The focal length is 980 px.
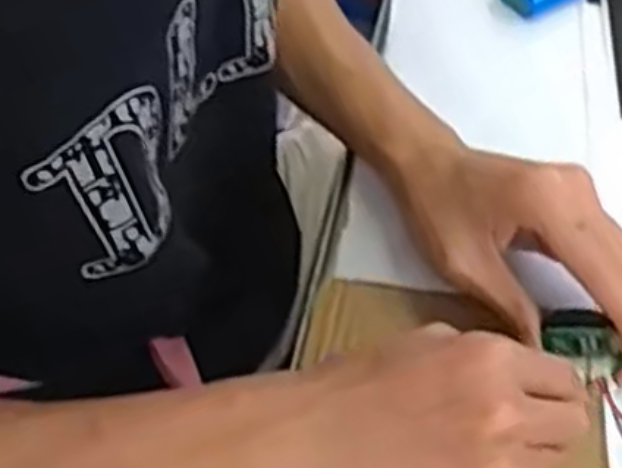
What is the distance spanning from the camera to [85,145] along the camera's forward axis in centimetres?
36.5

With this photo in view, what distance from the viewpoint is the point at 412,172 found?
476 mm

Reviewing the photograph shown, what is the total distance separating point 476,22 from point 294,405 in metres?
0.33

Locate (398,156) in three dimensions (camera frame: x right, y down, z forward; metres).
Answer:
(0.043, -0.038, 0.489)

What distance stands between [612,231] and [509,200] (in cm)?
4.5

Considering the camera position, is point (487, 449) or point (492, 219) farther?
point (492, 219)

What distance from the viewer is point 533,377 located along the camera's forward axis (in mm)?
374

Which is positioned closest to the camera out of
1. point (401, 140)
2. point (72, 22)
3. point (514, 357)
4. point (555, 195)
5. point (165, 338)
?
point (72, 22)

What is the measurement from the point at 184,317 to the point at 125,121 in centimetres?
19.3

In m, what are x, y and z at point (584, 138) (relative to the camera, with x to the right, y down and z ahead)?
(0.148, -0.052, 0.547)

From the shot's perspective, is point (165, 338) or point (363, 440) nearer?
point (363, 440)

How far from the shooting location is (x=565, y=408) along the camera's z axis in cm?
38.1

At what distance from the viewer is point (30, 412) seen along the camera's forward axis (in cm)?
39.2

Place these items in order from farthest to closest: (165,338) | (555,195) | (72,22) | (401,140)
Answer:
(165,338), (401,140), (555,195), (72,22)

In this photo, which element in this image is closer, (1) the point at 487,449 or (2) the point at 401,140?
(1) the point at 487,449

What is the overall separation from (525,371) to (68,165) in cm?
18.8

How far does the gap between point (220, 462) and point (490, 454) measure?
10.0 centimetres

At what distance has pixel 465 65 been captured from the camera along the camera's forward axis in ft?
1.96

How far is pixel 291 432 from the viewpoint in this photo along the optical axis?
1.221 ft

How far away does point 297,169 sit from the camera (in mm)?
817

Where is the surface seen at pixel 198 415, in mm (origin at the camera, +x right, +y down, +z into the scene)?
(-44, 71, 378)

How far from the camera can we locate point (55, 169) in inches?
14.06

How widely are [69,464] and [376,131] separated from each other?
23.3 cm
